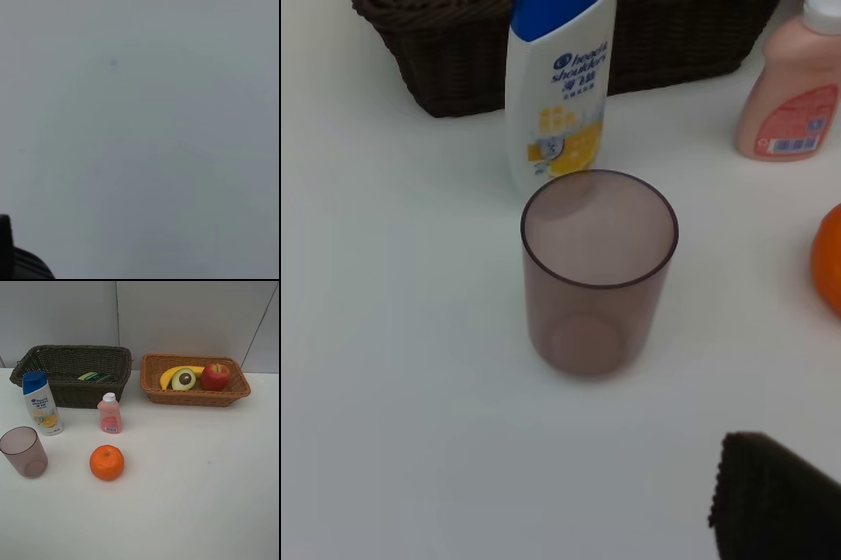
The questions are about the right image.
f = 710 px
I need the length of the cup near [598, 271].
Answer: My estimate is 11.0 centimetres.
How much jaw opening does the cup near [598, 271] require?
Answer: I'd estimate 6.7 centimetres.
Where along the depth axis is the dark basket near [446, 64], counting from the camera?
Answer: Close to 46.4 centimetres.
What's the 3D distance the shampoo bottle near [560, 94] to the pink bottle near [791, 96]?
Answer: Around 16.2 centimetres.
